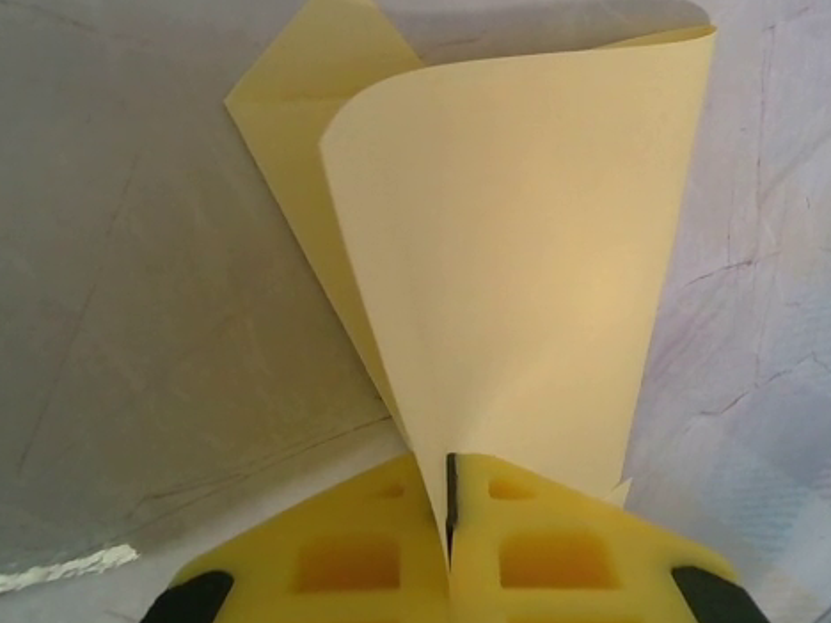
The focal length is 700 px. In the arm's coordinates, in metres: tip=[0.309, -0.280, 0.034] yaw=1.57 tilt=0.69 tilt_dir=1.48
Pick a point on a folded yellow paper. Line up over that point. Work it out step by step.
Folded yellow paper: at (508, 283)
Spot straight below the gripper: (391, 438)
Gap right in the picture ≈ 0.022 m
Gap up in the picture ≈ 0.019 m
Picture right, in the arm's axes = (cos(yaw), sin(yaw)) = (cos(1.57), sin(1.57)) = (0.001, 1.000)
Picture up, in the arm's axes = (-sin(yaw), cos(yaw)) = (-1.000, 0.001)
Move = gap right × picture right + gap up × picture up = 0.022 × (0.001, 1.000) + 0.019 × (-1.000, 0.001) = (-0.019, 0.022) m
New position = tip + move = (0.309, -0.280) + (-0.019, 0.022) = (0.290, -0.258) m
Length of the move = √((-0.019)² + 0.022²) = 0.029 m
Lined up before moving (within 0.02 m)? 0.029 ≥ 0.02, so no
